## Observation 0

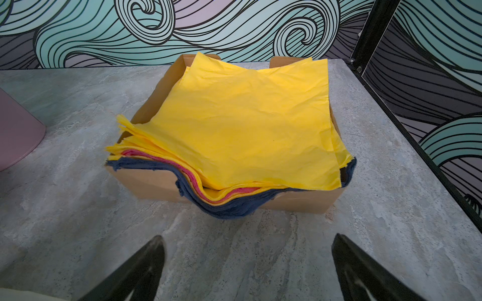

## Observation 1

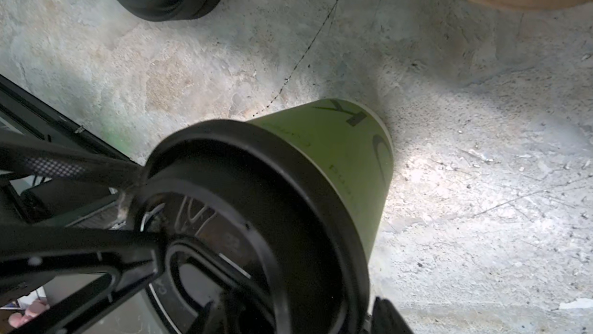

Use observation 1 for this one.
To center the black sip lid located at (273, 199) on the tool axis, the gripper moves 0 centimeters left and 4 centimeters up.
